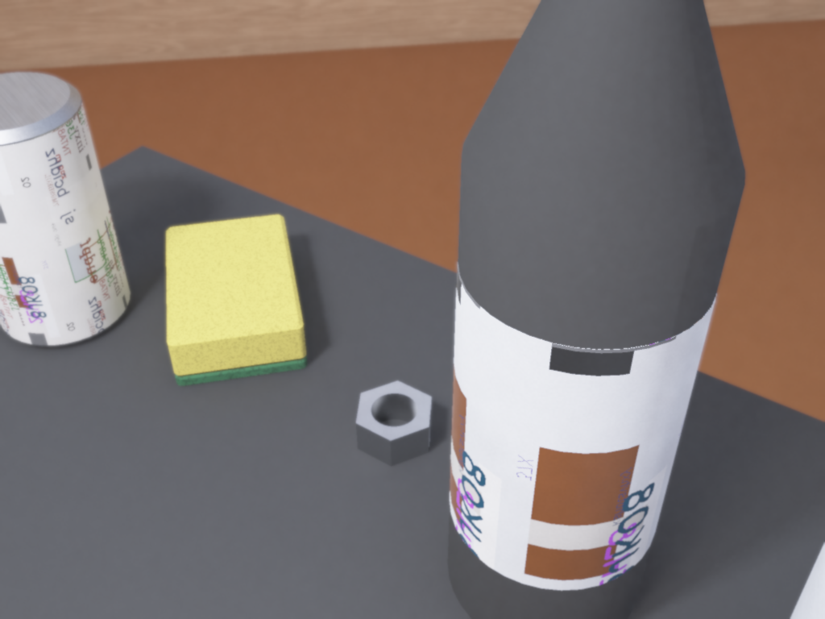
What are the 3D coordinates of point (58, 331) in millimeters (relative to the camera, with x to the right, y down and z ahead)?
(-175, 11, 464)

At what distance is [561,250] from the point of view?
232mm

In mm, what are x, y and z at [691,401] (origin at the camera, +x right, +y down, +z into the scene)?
(132, 44, 444)

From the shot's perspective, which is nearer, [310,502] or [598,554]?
[598,554]

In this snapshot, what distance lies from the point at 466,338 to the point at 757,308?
1.716 m

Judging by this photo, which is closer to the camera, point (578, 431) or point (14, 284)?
point (578, 431)

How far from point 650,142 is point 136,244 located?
0.389 metres

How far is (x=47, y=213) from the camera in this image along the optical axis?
0.425 metres

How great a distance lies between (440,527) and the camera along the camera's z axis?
0.388m

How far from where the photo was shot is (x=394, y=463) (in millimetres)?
413

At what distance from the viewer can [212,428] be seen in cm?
43.2

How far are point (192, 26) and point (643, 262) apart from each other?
2.676m

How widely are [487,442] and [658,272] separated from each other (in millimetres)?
85

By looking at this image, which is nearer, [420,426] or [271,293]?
[420,426]

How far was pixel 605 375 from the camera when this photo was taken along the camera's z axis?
255 millimetres

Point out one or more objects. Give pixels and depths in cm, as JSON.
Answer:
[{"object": "nut", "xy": [391, 408], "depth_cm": 43.1}]

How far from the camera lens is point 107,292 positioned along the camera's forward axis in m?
0.471

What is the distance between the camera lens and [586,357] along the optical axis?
0.251 m
